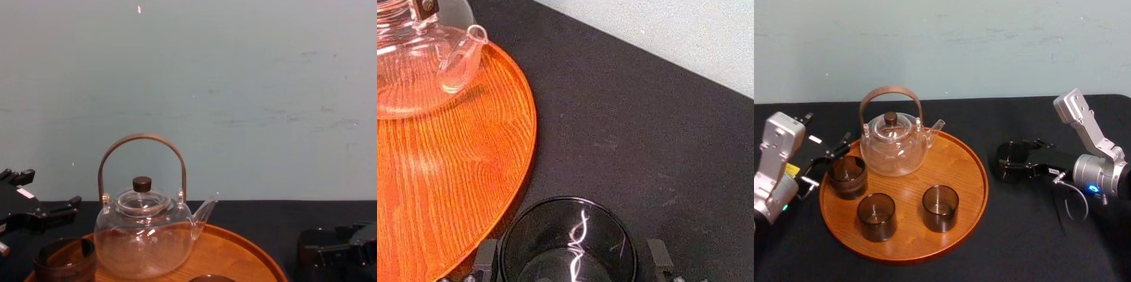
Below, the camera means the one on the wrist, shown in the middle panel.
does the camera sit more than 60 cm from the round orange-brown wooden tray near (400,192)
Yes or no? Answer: No
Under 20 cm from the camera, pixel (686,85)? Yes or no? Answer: No
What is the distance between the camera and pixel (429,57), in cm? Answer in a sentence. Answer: Pixel (429,57) appears at a camera distance of 27.5 cm.
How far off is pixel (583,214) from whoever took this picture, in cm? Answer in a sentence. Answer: The distance between the lens and pixel (583,214) is 20.0 cm.
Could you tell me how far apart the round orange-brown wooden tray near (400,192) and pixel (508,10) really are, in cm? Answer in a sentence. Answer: The segment joining the round orange-brown wooden tray near (400,192) and pixel (508,10) has a length of 27.6 cm.
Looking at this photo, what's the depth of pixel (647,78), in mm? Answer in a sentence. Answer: Measured from the camera, pixel (647,78) is 360 mm away.
